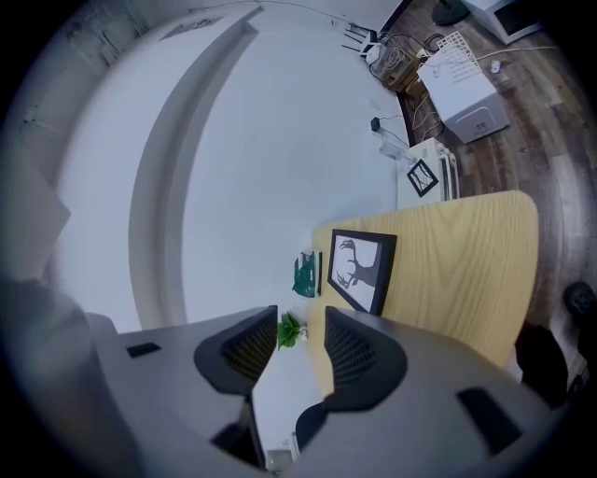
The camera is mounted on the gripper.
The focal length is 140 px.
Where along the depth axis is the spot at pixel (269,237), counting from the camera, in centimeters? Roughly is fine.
59 centimeters
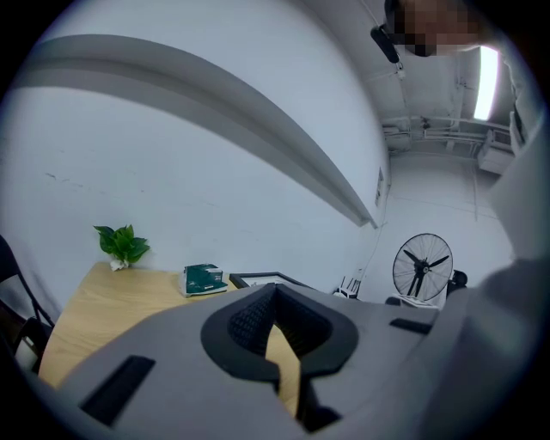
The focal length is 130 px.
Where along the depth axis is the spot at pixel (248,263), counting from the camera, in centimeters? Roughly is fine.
66 centimeters
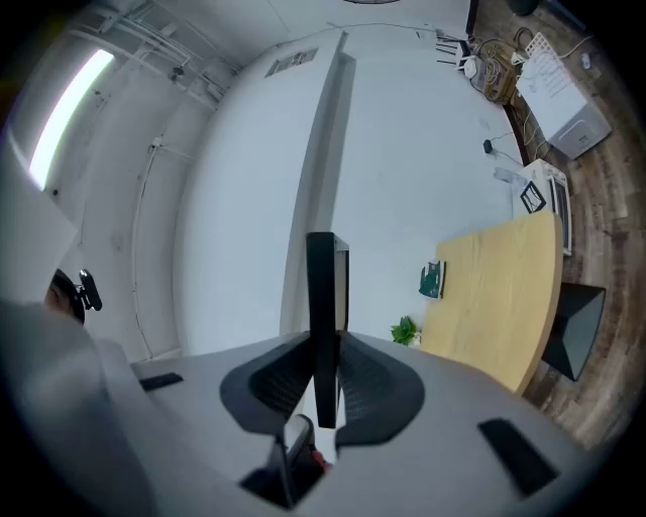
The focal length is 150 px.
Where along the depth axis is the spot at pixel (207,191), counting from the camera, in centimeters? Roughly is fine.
108 centimeters
